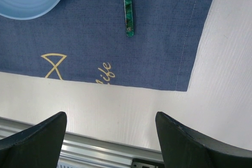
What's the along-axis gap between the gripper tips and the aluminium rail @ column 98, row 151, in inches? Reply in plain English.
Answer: The axial distance from the jaws to the aluminium rail @ column 98, row 151 is 2.9 in.
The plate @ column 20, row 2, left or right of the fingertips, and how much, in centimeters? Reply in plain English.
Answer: The TCP must translate sideways to align with the plate @ column 20, row 2, by 14.4 cm to the left.
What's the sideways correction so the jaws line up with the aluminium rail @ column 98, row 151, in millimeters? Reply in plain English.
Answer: I need to move sideways to line up with the aluminium rail @ column 98, row 151, and the move is 38 mm to the left.
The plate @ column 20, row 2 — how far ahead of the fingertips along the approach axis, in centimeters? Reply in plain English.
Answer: The plate @ column 20, row 2 lies ahead of the gripper tips, along the gripper axis, by 19.6 cm.
